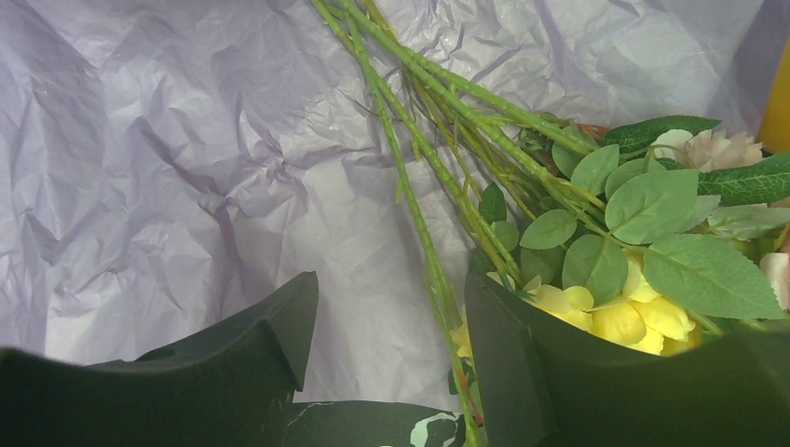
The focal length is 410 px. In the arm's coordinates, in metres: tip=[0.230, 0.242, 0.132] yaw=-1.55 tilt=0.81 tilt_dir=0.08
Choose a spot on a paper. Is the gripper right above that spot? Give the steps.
Paper: at (198, 176)
Spot straight below the gripper: (393, 244)
Gap right in the picture ~ -0.120 m
Gap up in the picture ~ 0.045 m
Picture right, in the arm's axes = (cos(yaw), sin(yaw)) = (cos(-1.55), sin(-1.55)) = (0.021, -1.000)
Picture up, in the arm's axes = (-sin(yaw), cos(yaw)) = (1.000, 0.021)
Move = gap right * picture right + gap up * picture up = -0.120 * (0.021, -1.000) + 0.045 * (1.000, 0.021) = (0.042, 0.121) m
New position = tip + move = (0.230, 0.242) + (0.042, 0.121) = (0.272, 0.363) m
Length of the move = sqrt(0.042**2 + 0.121**2) = 0.128 m
Lined up (within 0.02 m)? 0.128 >= 0.02, so no
